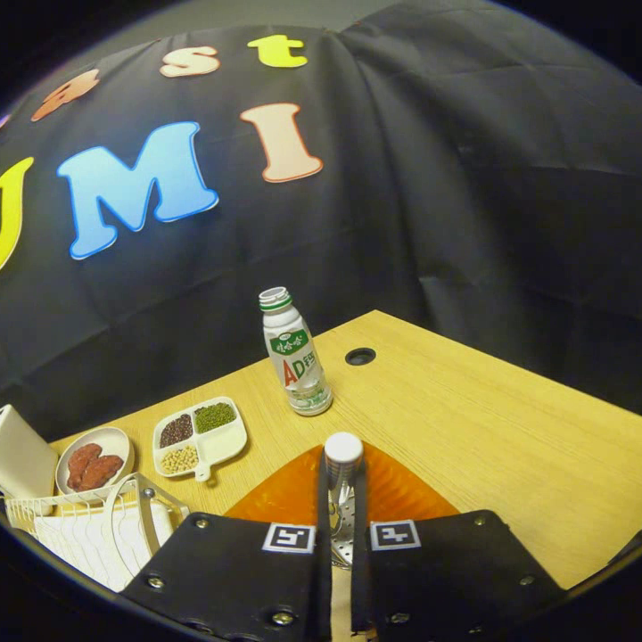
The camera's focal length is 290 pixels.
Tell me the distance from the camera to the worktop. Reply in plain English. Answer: Maybe 0.297m.
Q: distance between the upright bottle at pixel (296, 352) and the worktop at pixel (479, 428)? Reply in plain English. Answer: About 0.237m.
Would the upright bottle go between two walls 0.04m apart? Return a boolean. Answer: False
